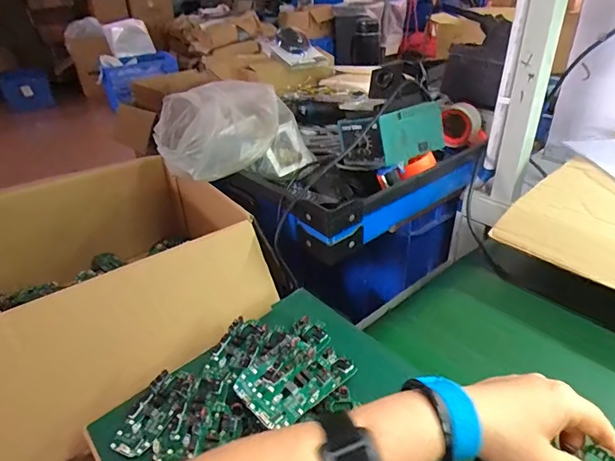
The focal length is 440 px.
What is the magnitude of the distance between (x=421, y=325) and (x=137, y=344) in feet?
1.131

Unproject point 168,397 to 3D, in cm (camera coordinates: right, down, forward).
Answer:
(-14.4, 17.3, 45.3)

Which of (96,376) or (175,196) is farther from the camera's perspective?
(175,196)

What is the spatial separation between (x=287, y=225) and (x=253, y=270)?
82 millimetres

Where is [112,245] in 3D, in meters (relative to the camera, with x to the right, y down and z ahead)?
(-0.368, 0.029, 0.827)

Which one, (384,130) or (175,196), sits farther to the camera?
(175,196)

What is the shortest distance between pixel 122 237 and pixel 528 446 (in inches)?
29.56

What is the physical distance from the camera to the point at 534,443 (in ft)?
0.953

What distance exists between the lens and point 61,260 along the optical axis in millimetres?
757

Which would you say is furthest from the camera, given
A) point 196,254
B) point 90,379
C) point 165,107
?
point 165,107

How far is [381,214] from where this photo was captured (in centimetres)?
66.6

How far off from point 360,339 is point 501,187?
416 mm

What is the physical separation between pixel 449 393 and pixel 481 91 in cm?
72.4

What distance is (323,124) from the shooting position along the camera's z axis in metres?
0.906

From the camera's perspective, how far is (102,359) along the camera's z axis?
19.41 inches

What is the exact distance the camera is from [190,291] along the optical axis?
1.854 ft

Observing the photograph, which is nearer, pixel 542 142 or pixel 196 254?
pixel 196 254

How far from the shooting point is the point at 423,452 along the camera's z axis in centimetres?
28.6

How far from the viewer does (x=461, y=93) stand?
0.888 m

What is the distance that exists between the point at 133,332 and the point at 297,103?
1.968ft

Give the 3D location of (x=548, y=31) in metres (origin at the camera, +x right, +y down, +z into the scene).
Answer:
(0.347, -0.287, 0.631)

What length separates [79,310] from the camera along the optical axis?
0.475m

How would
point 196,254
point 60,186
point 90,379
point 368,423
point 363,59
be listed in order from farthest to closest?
point 363,59
point 60,186
point 196,254
point 90,379
point 368,423
